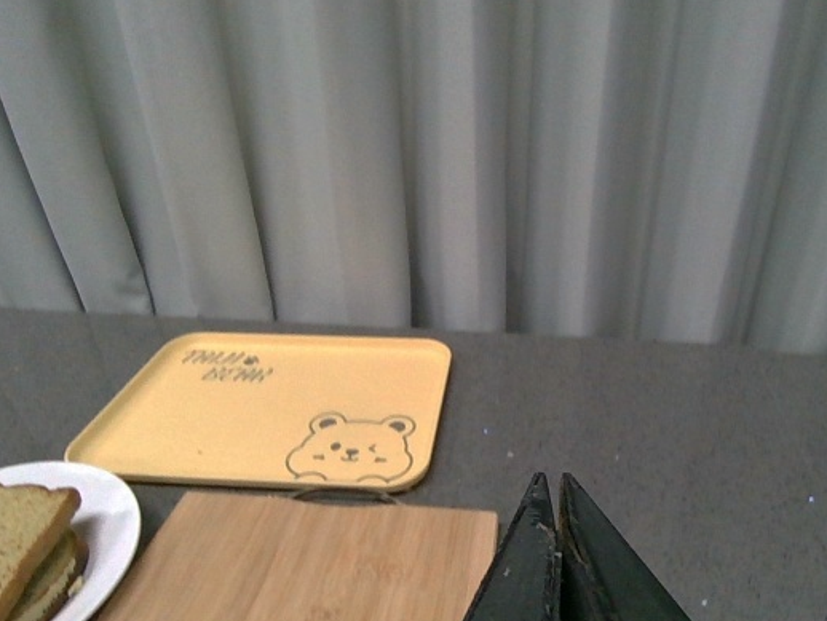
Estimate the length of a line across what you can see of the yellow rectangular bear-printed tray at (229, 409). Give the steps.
True size ≈ 31.3 cm
Opposite edges: (107, 404), (439, 416)
Size in pixels = √((439 − 107)² + (416 − 404)²) = 332 px
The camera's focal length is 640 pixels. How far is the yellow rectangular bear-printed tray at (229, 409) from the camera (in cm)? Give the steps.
Distance from the camera = focal length × true size / size in pixels = 640 × 31.3 / 332 = 60.3 cm
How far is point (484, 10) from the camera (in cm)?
56.7
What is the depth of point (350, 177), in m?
0.65
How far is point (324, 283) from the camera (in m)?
0.72
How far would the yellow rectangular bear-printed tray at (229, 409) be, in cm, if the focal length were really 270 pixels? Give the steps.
Distance from the camera = focal length × true size / size in pixels = 270 × 31.3 / 332 = 25.5 cm
